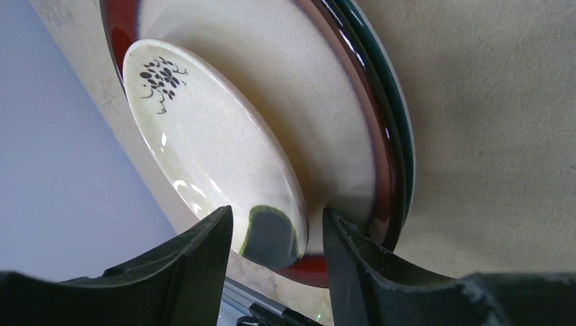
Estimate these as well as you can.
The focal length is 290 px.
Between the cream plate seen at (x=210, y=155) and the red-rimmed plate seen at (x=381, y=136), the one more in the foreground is the red-rimmed plate.
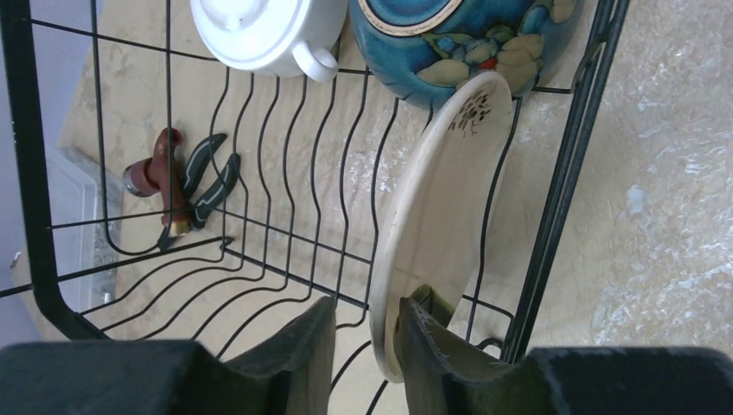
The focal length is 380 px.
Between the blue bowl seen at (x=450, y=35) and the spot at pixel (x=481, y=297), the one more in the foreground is the blue bowl seen at (x=450, y=35).
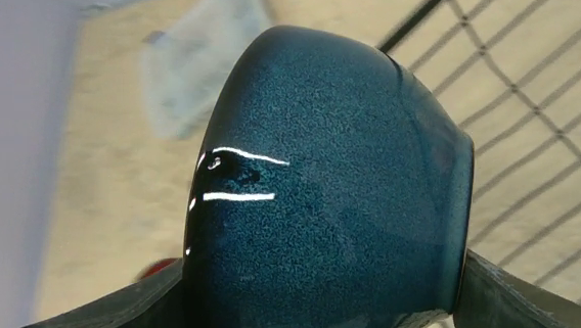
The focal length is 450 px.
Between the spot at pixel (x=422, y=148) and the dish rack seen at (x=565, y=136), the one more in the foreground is the spot at pixel (x=422, y=148).
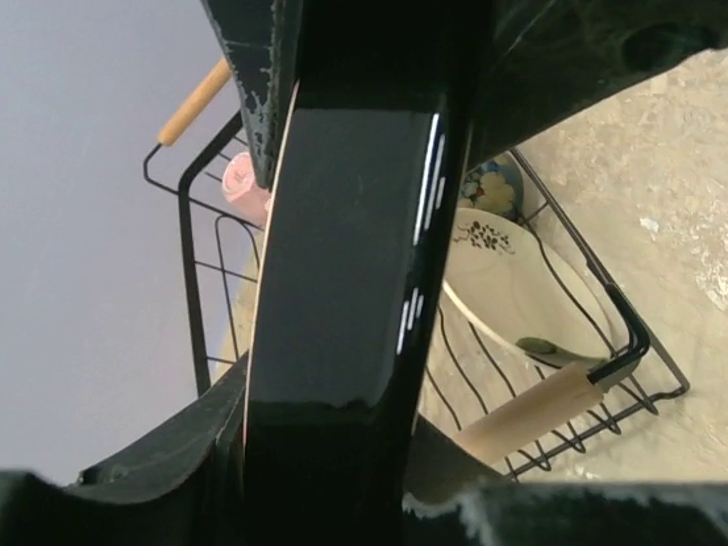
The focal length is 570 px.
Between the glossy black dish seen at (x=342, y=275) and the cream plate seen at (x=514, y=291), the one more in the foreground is the glossy black dish.
